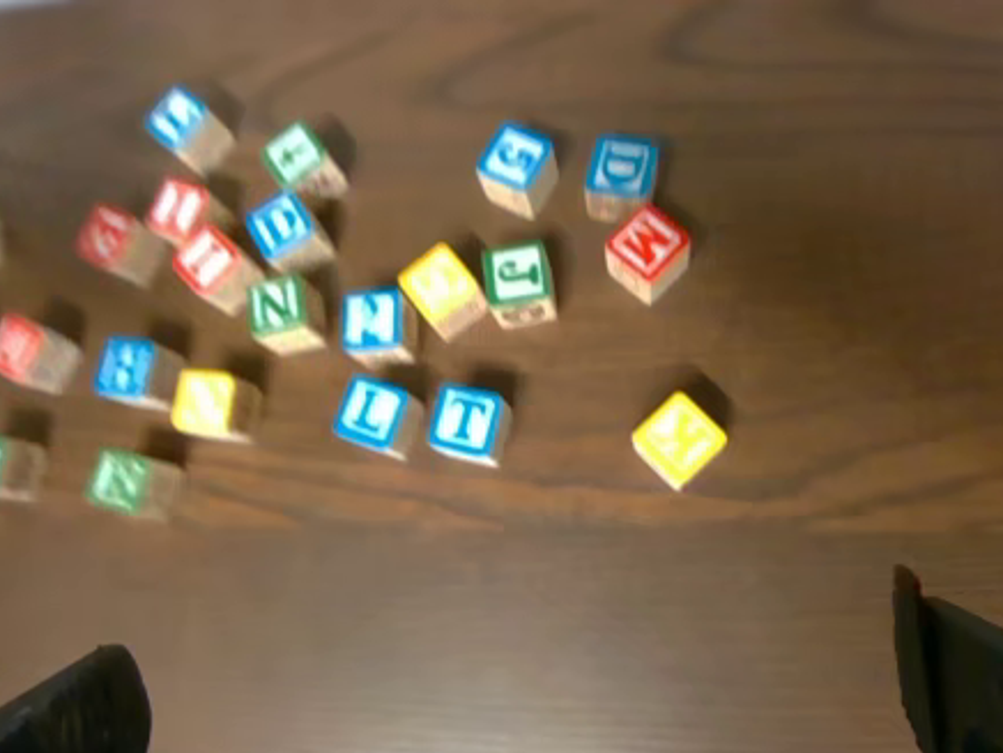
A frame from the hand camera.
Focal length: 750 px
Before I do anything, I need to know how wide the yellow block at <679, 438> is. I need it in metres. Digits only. 0.033
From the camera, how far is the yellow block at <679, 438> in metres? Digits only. 0.325
